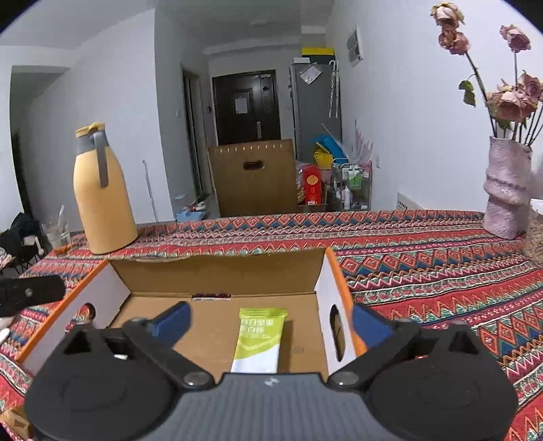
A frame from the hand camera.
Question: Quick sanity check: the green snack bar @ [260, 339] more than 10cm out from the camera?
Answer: Yes

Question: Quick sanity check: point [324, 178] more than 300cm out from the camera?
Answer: No

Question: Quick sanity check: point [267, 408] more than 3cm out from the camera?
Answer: Yes

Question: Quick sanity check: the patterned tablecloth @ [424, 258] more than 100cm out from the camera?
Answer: No

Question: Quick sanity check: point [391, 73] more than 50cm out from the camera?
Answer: Yes

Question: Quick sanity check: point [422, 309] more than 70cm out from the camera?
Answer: No

